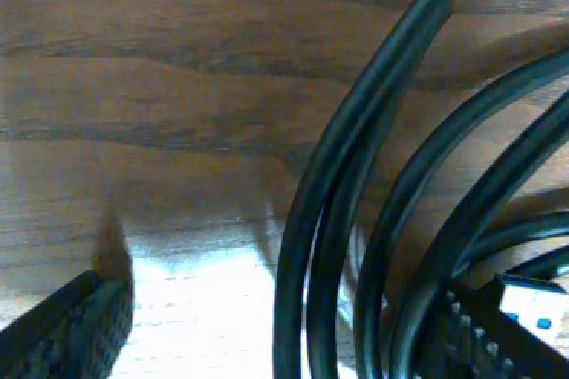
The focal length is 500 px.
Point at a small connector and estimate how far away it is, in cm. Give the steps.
Pixel: (531, 300)
Edges: (498, 278), (560, 319)
Apparent size = sqrt((560 - 498)^2 + (319 - 278)^2) = 74 px
Real size ≈ 1.4 cm
Distance = focal length * real size / apparent size = 500 * 1.4 / 74 = 9.5 cm
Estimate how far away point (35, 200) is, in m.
0.090
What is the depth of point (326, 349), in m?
0.091
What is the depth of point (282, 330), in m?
0.091
